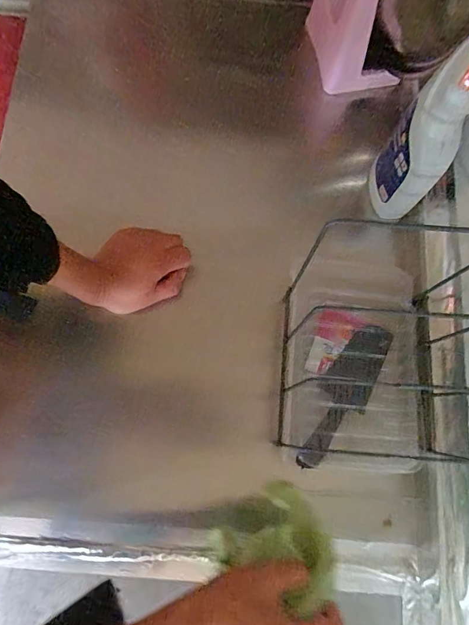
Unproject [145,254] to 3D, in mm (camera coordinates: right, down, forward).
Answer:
(-100, -63, 429)

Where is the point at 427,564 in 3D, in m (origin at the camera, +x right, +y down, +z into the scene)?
(0.202, 0.266, 0.385)

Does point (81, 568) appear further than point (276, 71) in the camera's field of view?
No

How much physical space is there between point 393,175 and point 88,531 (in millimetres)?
512

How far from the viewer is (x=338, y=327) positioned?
0.428m

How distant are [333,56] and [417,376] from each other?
43.5cm

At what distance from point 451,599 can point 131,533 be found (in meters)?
0.322

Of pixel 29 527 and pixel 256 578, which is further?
pixel 29 527

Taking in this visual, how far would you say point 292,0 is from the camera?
505mm

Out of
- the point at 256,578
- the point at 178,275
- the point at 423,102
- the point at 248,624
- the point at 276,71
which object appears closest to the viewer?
the point at 248,624

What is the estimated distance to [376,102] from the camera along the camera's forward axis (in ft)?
1.803

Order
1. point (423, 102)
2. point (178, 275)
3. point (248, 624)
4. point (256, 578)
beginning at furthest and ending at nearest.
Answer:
point (178, 275)
point (423, 102)
point (256, 578)
point (248, 624)

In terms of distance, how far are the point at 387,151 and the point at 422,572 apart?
1.487 feet

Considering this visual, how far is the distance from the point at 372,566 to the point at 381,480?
0.087m

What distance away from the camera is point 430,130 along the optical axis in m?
0.379

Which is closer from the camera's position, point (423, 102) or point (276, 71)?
point (423, 102)

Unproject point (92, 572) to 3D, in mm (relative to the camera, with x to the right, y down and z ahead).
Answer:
(-145, 266, 371)

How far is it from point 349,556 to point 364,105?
58.6 centimetres

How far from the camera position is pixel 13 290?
0.361 meters

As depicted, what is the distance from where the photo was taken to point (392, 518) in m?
0.397

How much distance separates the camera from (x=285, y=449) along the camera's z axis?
39.4 centimetres

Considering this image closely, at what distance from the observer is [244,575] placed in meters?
0.282

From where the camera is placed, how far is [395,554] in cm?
38.9
